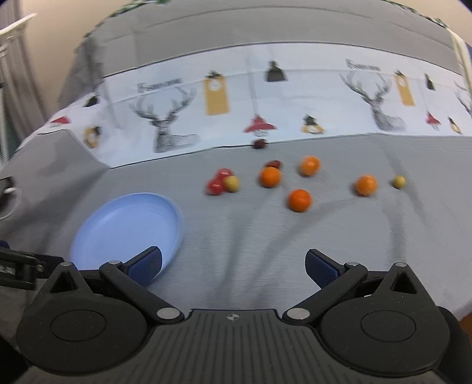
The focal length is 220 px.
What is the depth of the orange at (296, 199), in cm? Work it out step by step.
True size ≈ 3.8 cm
Opposite edges: (287, 198), (311, 203)
Size in pixels = sqrt((311 - 287)^2 + (203 - 198)^2) = 25 px
Depth = focal length * true size / size in pixels = 220 * 3.8 / 25 = 33.4 cm
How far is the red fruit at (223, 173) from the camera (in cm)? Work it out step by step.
True size ≈ 3.3 cm
Opposite edges: (214, 178), (230, 170)
Size in pixels = sqrt((230 - 214)^2 + (178 - 170)^2) = 18 px
Depth = focal length * true size / size in pixels = 220 * 3.3 / 18 = 40.3 cm
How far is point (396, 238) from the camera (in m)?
0.259
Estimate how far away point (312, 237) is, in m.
0.288
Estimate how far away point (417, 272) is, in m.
0.210
